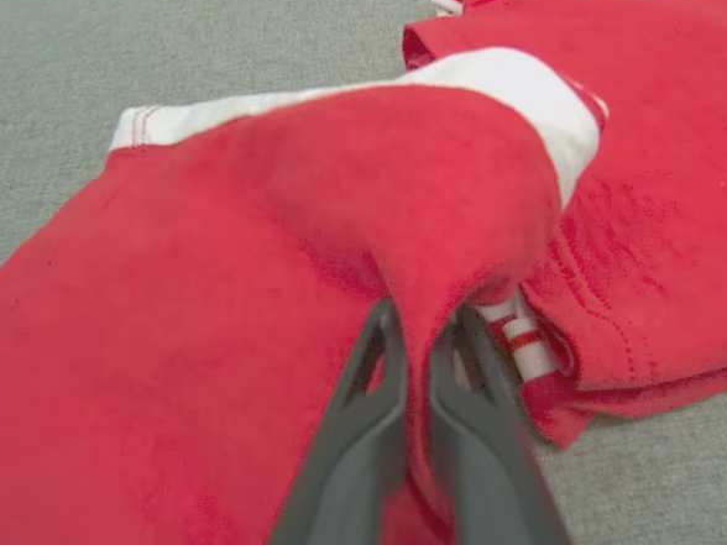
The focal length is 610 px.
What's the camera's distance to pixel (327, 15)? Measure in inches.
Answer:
11.3 inches
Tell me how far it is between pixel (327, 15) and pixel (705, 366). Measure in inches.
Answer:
8.9 inches
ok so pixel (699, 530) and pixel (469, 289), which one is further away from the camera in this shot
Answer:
pixel (699, 530)
